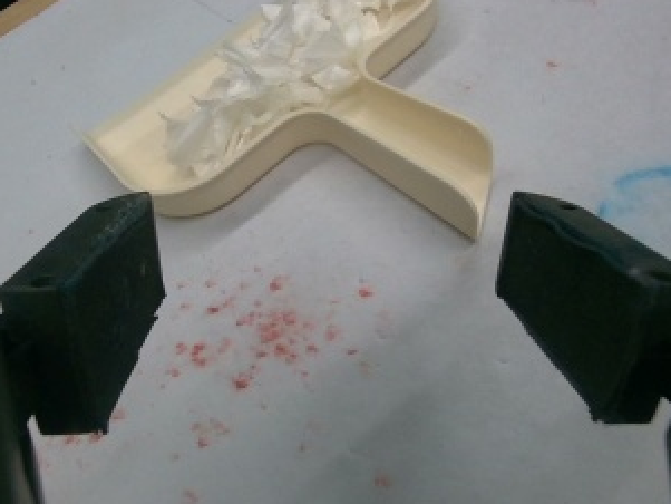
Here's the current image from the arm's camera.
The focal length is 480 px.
How far is point 589,177 from me, looking through this camera? Roughly is fine. Use a full sentence. Point 589,177 is at a depth of 0.17 m.
Estimate the distance from the camera to point 614,500. Roughly is fine. Use a full sentence. Point 614,500 appears at a camera distance of 0.12 m.
Along the viewing direction, how far away is point 128,12? Roughly is fine. Use a full sentence. Along the camera's viewing axis, point 128,12 is 0.30 m out.
Looking at this photo, would you say point 143,295 is nearer to the camera than point 328,163? Yes
Work out which of point 431,313 and point 360,94 is closer to the camera. Use a full sentence. Comparing how far point 431,313 and point 360,94 are from the camera, the nearer is point 431,313.
Point 360,94 from point 431,313, distance? Roughly is fine. Use a full sentence. The straight-line distance between point 360,94 and point 431,313 is 0.10 m.
Q: distance between point 128,12 and point 614,500? Roughly is fine. Use a full sentence. The 3D distance between point 128,12 and point 614,500 comes to 0.35 m.
